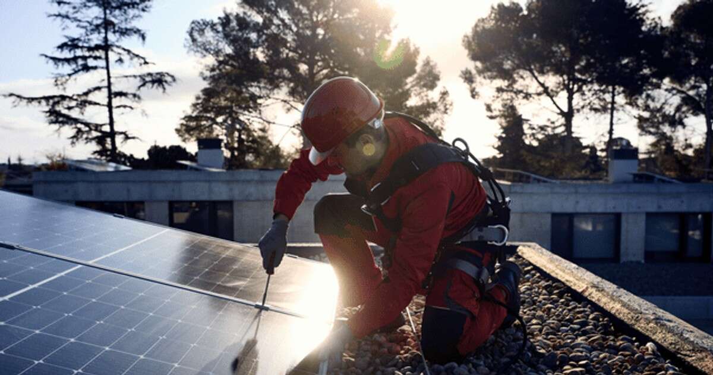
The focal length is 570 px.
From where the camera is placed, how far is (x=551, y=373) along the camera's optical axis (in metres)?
3.23

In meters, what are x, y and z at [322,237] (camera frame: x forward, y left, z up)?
(3.74, 0.23, -0.33)

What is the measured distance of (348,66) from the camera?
21.7 metres

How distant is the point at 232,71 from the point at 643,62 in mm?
18465

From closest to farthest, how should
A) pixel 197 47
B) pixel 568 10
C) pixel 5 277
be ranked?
pixel 5 277
pixel 197 47
pixel 568 10

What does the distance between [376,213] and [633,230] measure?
15.0 metres

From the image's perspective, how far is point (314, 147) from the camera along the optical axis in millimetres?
2986

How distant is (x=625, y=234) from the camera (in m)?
15.8

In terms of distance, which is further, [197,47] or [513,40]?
[513,40]

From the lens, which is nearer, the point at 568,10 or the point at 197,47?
the point at 197,47

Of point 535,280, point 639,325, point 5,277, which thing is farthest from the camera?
point 535,280

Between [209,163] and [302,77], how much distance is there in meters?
6.06

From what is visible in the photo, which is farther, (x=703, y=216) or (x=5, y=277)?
(x=703, y=216)

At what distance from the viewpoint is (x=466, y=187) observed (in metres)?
3.26

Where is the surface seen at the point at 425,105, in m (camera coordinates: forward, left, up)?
(23.05, -2.82, 3.33)

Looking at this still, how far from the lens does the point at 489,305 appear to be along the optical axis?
3.41 m

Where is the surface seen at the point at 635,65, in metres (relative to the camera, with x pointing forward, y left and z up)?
(25.69, -12.68, 5.52)

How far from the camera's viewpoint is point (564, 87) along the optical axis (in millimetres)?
26469

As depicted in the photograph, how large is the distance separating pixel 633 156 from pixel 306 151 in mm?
16117

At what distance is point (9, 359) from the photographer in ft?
6.24

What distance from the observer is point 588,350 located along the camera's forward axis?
11.9 ft

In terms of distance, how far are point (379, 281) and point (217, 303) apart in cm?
120

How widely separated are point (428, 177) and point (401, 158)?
0.20 metres
